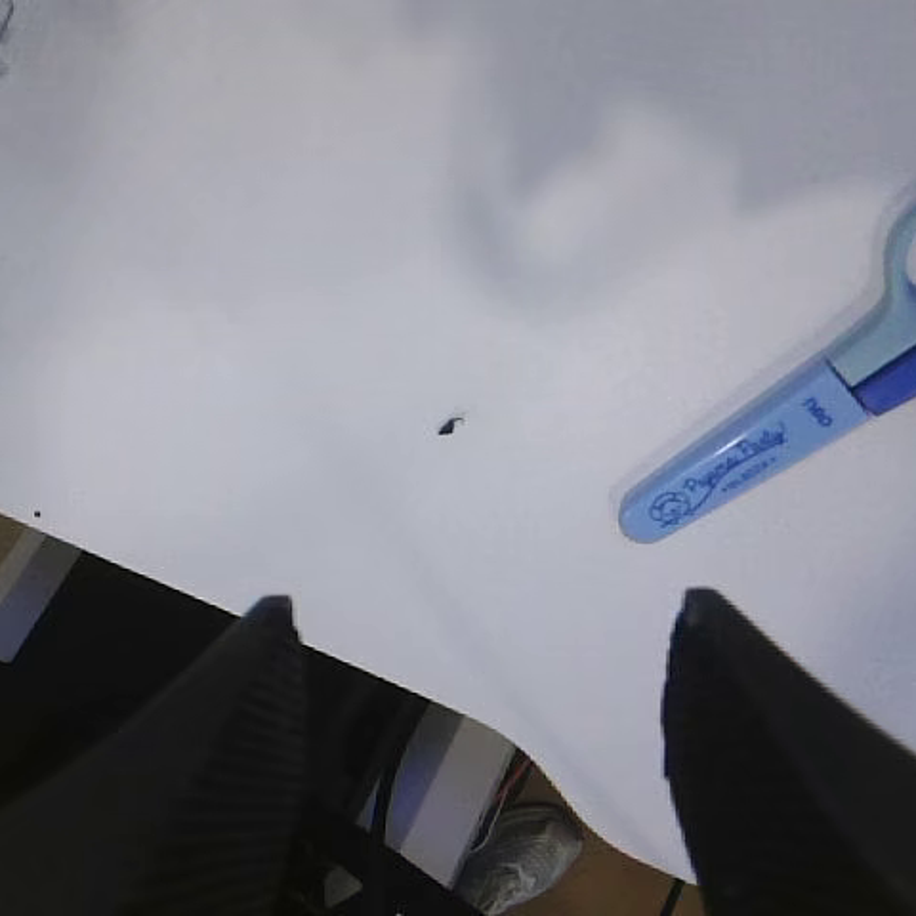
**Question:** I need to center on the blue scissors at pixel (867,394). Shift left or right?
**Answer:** right

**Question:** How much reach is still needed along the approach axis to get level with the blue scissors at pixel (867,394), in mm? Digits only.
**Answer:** 103

